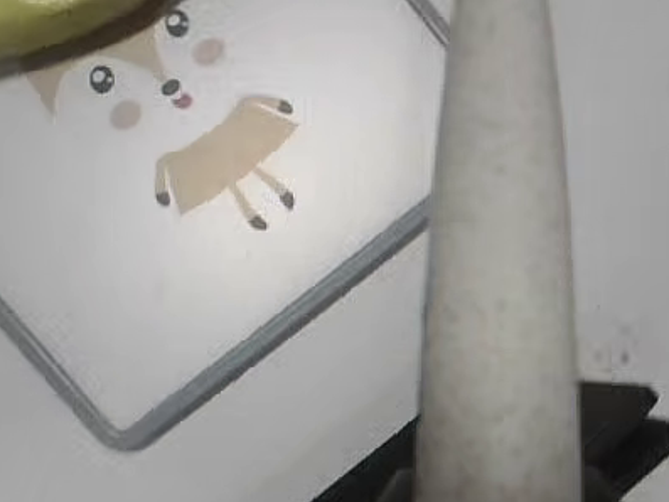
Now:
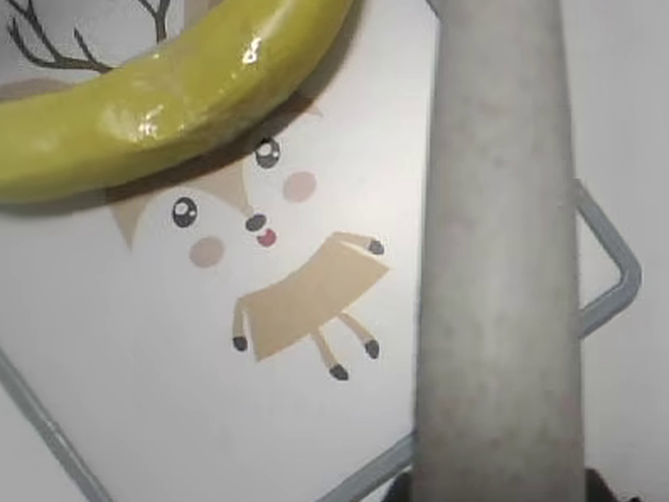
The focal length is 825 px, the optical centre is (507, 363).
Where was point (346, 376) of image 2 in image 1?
[265, 226]
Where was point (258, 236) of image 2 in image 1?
[174, 100]
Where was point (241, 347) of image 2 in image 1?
[164, 203]
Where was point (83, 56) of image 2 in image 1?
out of view
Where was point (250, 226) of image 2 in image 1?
[165, 91]
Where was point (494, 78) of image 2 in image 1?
moved
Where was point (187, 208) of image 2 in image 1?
[104, 75]
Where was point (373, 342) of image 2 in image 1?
[288, 194]
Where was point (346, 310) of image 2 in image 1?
[260, 165]
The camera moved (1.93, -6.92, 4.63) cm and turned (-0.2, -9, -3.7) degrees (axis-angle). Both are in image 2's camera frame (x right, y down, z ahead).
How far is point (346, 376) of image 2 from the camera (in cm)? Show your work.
Match in image 1: (265, 226)
Lens distortion: small
Corrected for the turn = (265, 226) rotated by (0.2, 9, 3.7) degrees = (409, 217)
Disparity in y = 217 − 376 = -159 px
Pixels from centre = 217 − 363 = -146 px
Depth = (focal length × move down − pixels from centre × move ahead) ÷ disparity = (825 × (-6.92) − (-146) × 4.63) ÷ (-159) = (-5709 − (-675.98)) ÷ (-159) = -5033.02 ÷ (-159) = 31.7 cm
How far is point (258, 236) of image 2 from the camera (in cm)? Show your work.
Match in image 1: (174, 100)
Lens distortion: small
Corrected for the turn = (174, 100) rotated by (0.2, 9, 3.7) degrees = (333, 93)
Disparity in y = 93 − 236 = -143 px
Pixels from centre = 93 − 363 = -270 px
Depth = (focal length × move down − pixels from centre × move ahead) ÷ disparity = (825 × (-6.92) − (-270) × 4.63) ÷ (-143) = (-5709 − (-1250.1)) ÷ (-143) = -4458.9 ÷ (-143) = 31.2 cm
